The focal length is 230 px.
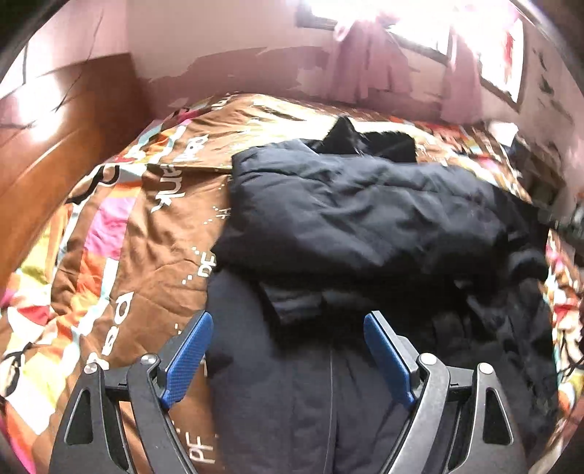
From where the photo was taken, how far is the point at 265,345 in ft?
0.56

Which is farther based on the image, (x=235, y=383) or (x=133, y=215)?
(x=133, y=215)

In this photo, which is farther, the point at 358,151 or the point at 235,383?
the point at 358,151

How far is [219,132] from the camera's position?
0.61 metres

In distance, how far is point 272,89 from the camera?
937mm

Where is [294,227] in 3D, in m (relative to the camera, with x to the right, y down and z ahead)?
(0.005, -0.023, 0.190)

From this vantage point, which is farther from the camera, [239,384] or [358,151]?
[358,151]

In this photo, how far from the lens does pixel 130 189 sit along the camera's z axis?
40.1 cm

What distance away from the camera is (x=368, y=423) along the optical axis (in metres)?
0.13

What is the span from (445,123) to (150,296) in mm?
1582

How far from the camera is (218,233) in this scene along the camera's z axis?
265 mm

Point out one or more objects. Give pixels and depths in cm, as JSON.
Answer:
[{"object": "large dark navy padded jacket", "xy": [365, 212], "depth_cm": 20.1}]

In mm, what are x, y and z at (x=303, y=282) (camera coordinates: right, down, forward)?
(13, 24, 190)

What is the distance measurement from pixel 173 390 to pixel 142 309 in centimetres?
19.8

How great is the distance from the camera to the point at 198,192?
379 mm

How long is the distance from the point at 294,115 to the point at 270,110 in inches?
3.55

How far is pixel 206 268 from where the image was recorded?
233 millimetres

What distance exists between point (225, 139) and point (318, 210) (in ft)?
1.51
